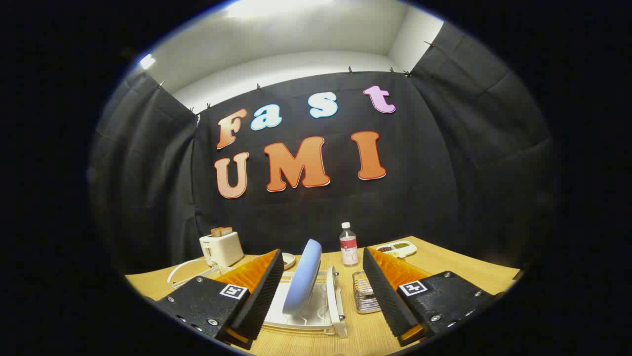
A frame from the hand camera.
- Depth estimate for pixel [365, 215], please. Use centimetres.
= 78.7
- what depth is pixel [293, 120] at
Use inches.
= 35.8
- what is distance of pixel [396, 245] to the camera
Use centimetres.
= 55.8
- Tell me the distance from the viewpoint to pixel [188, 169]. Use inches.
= 33.7
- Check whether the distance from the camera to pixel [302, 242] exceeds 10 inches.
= yes
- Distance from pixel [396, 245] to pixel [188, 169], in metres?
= 1.338
